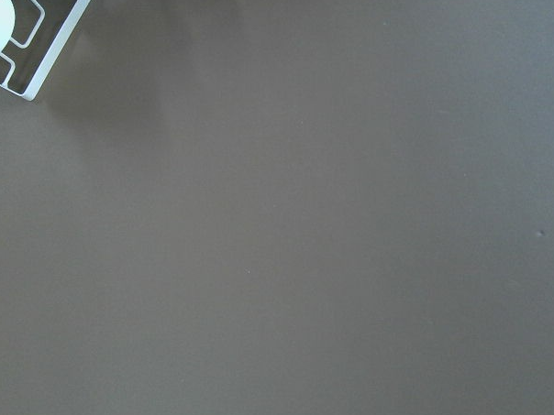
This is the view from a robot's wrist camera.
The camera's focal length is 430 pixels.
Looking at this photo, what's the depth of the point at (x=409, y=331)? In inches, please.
About 15 in.
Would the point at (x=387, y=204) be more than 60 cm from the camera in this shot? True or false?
false
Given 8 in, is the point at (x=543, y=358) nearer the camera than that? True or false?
false
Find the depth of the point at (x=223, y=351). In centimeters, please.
Depth: 38 cm.
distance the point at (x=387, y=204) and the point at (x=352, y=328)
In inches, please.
It's about 4 in.
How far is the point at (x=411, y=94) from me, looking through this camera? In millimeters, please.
394 mm, roughly.
